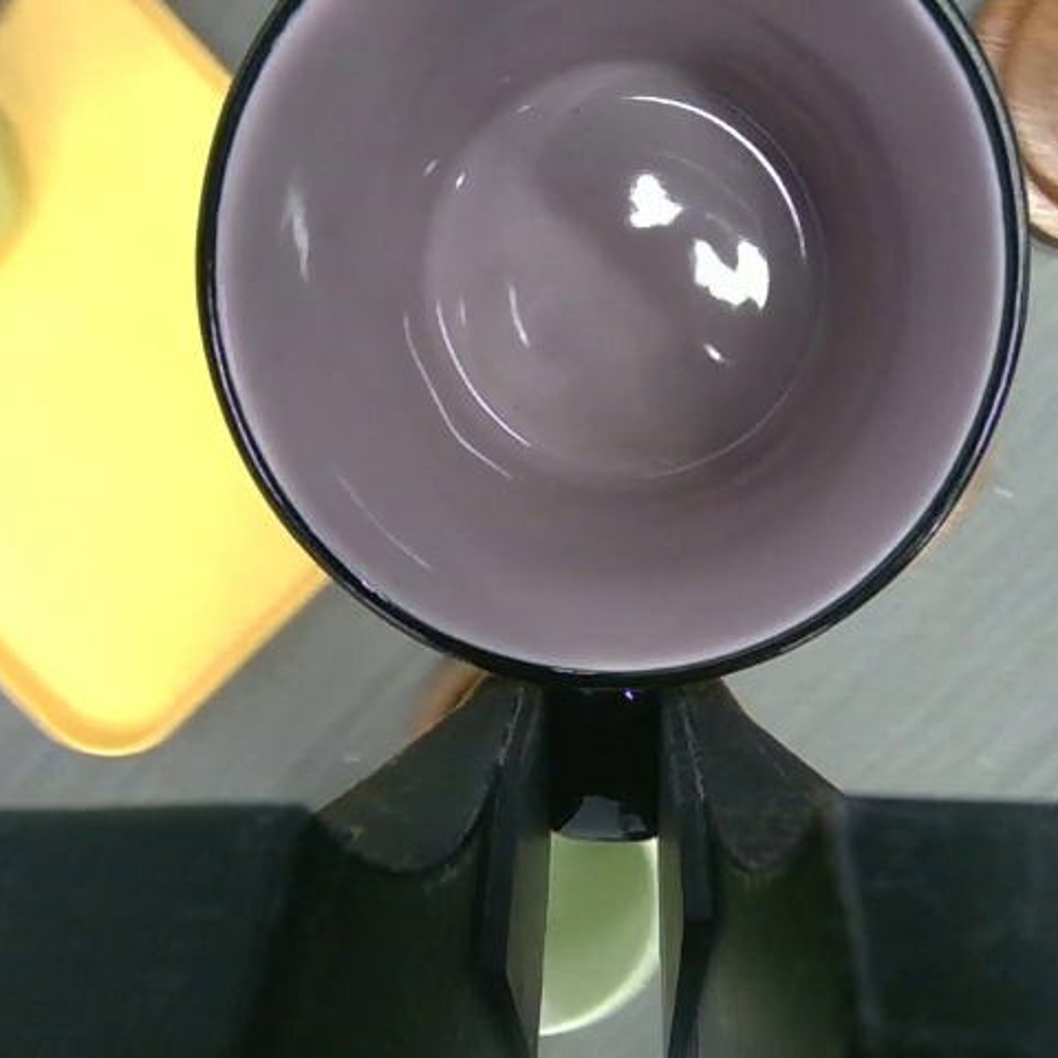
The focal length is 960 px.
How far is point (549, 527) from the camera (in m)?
0.127
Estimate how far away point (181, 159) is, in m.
0.332
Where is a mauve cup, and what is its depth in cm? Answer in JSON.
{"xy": [611, 236], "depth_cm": 12.6}
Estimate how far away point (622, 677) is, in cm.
11.4
